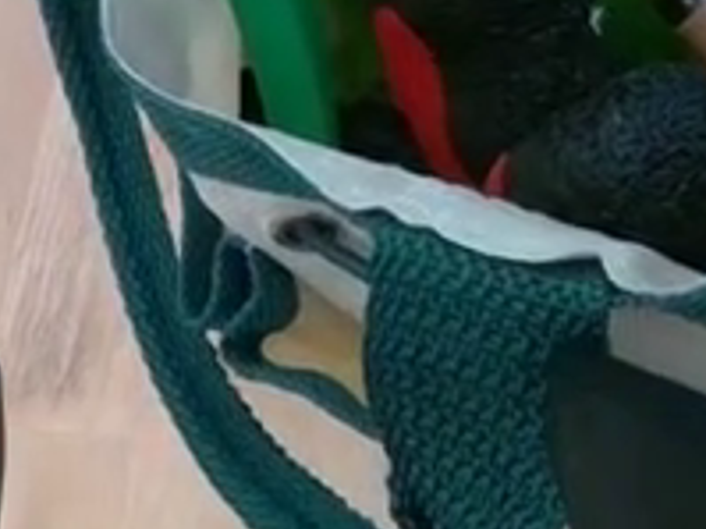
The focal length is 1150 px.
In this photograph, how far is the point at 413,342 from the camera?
0.397ft

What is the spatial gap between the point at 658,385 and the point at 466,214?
28 mm

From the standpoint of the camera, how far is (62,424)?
29.0 centimetres

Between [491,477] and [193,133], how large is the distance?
0.168ft

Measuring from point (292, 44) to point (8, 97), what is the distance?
0.200 meters

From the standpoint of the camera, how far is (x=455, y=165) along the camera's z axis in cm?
16.1

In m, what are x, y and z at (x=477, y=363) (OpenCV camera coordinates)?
(0.012, 0.010, 0.120)

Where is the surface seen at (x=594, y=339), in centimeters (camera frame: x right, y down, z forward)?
(2.2, 0.7, 11.6)

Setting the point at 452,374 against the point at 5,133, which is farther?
the point at 5,133

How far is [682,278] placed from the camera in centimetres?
11.4

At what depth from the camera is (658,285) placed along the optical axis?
4.44 inches

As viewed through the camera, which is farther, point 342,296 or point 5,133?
point 5,133

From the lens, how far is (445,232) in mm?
119

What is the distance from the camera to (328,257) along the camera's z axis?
13.7cm

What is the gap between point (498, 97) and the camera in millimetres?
154

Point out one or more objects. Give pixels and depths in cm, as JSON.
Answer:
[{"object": "green loop handle", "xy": [434, 484], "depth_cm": 12.8}]

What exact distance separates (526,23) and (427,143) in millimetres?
23

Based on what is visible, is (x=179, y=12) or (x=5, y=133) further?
(x=5, y=133)
